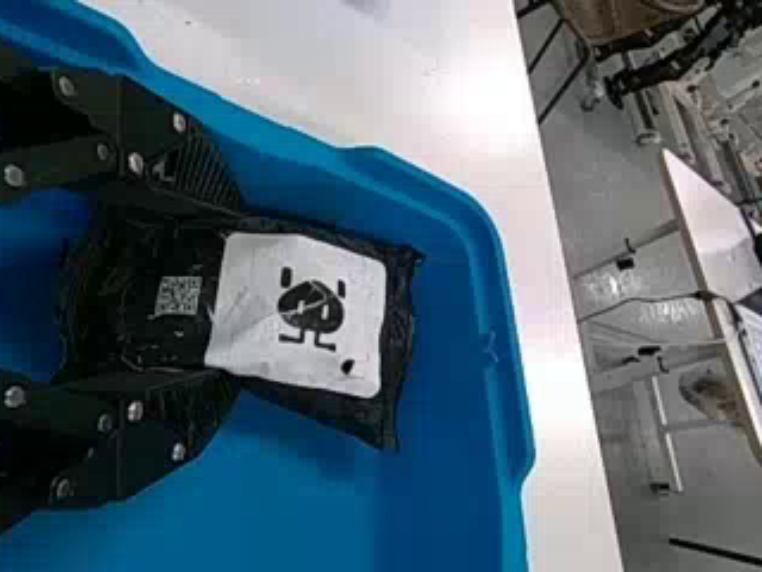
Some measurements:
Q1. Not the pixel distance, the real one: how far is the black package at x=263, y=299 from the slightly wrinkled white label at x=298, y=313?
A1. 1.3 cm

Q2. Edge to edge, how wide is the slightly wrinkled white label at x=298, y=313?
A2. 6.0 cm

